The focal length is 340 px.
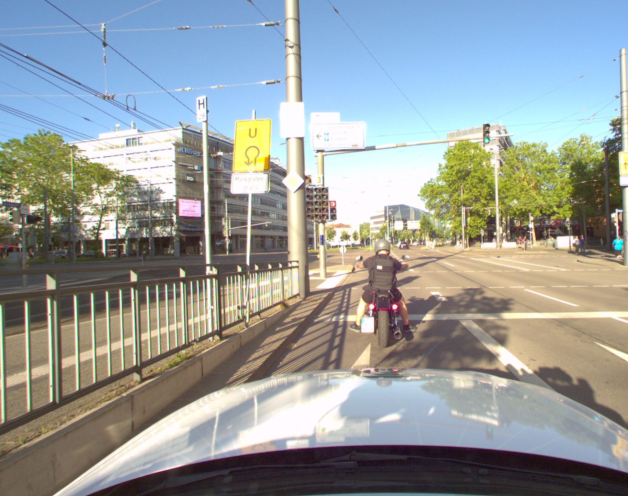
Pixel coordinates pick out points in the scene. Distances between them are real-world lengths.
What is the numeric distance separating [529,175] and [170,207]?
68.3 meters

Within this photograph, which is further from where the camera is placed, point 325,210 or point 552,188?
point 552,188

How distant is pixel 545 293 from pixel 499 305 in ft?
8.47

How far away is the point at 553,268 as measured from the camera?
620 inches

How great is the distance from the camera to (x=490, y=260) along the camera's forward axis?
22436 millimetres

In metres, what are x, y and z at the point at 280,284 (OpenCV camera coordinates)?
(-0.63, 0.75, 7.24)

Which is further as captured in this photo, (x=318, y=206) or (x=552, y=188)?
(x=552, y=188)

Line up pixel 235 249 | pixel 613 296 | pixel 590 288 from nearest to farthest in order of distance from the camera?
1. pixel 613 296
2. pixel 590 288
3. pixel 235 249

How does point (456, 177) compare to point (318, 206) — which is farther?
point (456, 177)

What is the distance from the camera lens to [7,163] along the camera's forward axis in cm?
5688

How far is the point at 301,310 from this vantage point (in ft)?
23.4

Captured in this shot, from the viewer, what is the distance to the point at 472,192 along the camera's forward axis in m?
55.8

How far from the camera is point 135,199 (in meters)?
74.5

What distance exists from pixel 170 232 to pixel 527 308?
71.6 metres

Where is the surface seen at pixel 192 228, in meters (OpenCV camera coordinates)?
(-23.41, -4.06, 73.09)

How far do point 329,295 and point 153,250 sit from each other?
7123cm

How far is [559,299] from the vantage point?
760 centimetres

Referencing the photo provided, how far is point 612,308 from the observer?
6309 mm

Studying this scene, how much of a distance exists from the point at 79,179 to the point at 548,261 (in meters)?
61.6

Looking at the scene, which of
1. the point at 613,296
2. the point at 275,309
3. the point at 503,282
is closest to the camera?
the point at 275,309

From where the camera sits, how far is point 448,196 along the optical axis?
57.9 meters

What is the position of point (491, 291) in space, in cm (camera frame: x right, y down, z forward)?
(530, 131, 931)

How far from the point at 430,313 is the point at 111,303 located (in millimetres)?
5585
